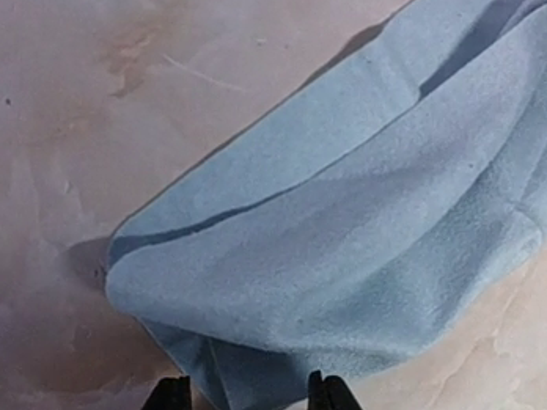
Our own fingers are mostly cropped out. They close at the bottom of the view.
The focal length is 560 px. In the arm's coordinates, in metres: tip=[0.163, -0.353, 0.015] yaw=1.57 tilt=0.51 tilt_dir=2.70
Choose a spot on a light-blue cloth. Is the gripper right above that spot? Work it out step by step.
Light-blue cloth: at (334, 237)
Where the gripper would land: (239, 380)
Error right in the image: about 0.018 m
Error up in the image: about 0.029 m
Image right, in the arm's axes = (cos(yaw), sin(yaw)) = (cos(1.57), sin(1.57)) = (0.001, 1.000)
Image up, in the arm's axes = (-sin(yaw), cos(yaw)) = (-1.000, 0.001)
Move = error right * image right + error up * image up = 0.018 * (0.001, 1.000) + 0.029 * (-1.000, 0.001) = (-0.029, 0.018) m
Target = tip + move = (0.163, -0.353) + (-0.029, 0.018) = (0.134, -0.335) m
Distance to move = sqrt((-0.029)^2 + 0.018^2) = 0.034 m
Lined up (within 0.02 m)? 0.034 >= 0.02, so no
